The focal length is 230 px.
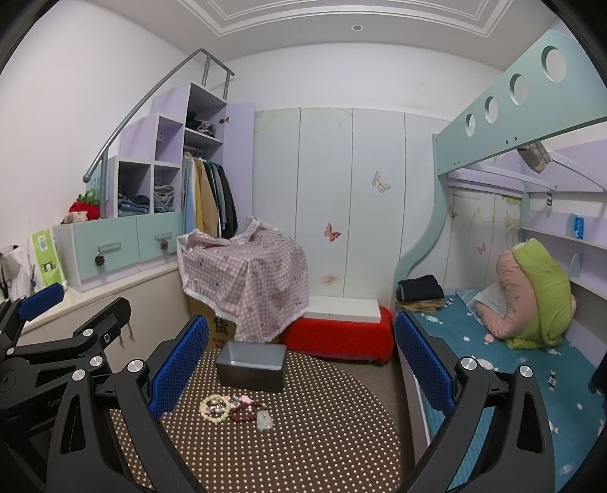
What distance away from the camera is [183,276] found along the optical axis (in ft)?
3.809

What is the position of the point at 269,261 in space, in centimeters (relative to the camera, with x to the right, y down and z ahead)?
(-15.5, 4.6, 125.7)

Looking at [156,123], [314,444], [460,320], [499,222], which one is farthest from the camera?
[499,222]

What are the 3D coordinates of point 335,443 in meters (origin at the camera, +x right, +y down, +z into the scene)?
(0.062, 0.321, 0.296)

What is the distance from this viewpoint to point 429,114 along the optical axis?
1.381 m

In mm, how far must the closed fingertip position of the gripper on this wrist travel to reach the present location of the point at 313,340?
1503

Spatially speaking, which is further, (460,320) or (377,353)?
(377,353)

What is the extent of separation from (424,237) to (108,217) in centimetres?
196.3

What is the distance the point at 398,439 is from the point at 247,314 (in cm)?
87.3

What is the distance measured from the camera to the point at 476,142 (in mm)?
777

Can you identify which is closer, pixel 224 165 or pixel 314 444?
pixel 314 444

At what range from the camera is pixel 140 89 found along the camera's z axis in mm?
1094

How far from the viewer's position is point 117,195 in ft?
2.769

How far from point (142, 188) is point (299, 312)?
1.253 meters

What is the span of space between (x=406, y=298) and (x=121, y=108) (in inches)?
90.34

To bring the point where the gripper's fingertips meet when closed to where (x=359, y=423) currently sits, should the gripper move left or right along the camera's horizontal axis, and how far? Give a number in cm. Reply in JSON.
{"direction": "right", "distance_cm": 11.1}

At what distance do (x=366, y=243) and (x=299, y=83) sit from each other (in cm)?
142.8

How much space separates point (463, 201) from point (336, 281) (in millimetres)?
1182

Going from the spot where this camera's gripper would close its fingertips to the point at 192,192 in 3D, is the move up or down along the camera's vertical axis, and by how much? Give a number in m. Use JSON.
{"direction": "up", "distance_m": 0.409}

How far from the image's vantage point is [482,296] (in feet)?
3.854

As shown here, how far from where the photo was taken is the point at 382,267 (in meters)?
1.686

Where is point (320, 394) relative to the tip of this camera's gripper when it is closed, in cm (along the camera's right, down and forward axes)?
(4.5, 26.1, 30.0)

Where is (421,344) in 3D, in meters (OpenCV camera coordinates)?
(0.050, 0.037, 0.082)

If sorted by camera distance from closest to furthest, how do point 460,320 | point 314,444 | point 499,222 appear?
point 314,444
point 460,320
point 499,222

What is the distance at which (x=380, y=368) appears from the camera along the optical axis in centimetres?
144.2

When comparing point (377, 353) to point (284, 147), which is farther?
point (284, 147)

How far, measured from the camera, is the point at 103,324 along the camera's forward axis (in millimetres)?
98
